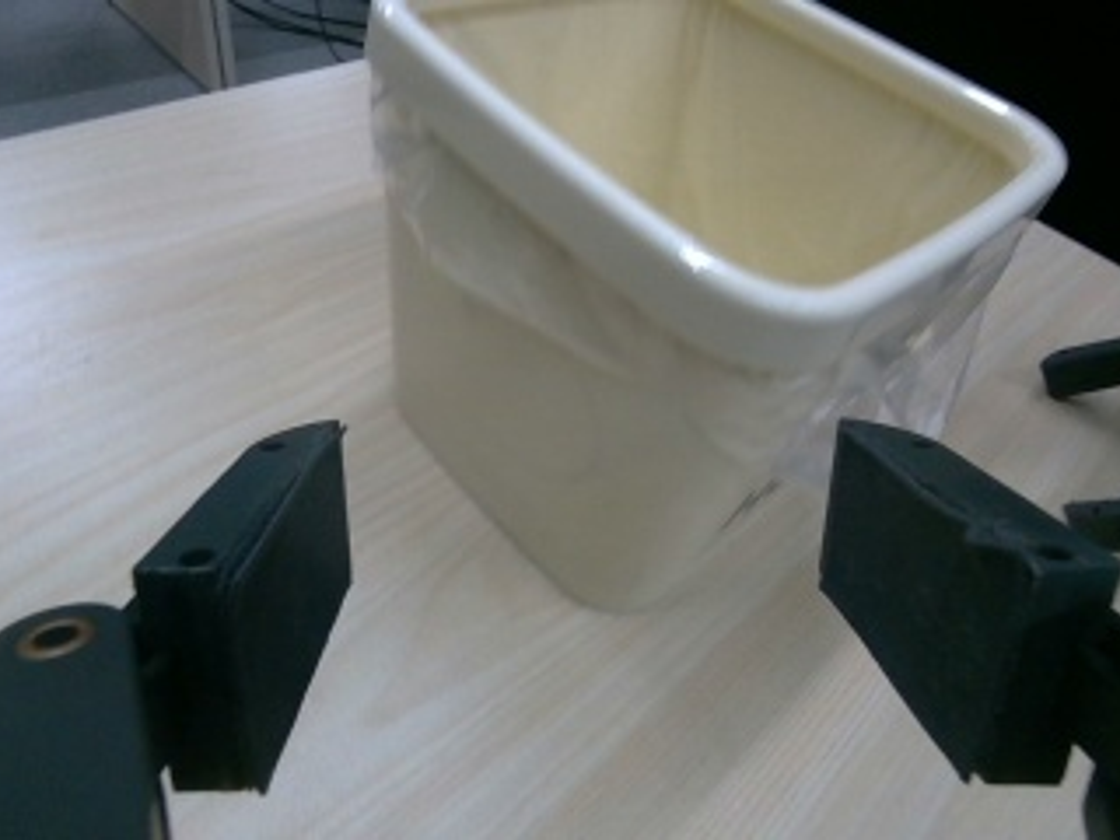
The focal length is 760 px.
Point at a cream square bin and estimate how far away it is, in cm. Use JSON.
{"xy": [715, 201], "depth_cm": 31.5}
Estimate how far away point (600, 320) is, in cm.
17.6
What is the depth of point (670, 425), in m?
0.18
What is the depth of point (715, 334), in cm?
15.2
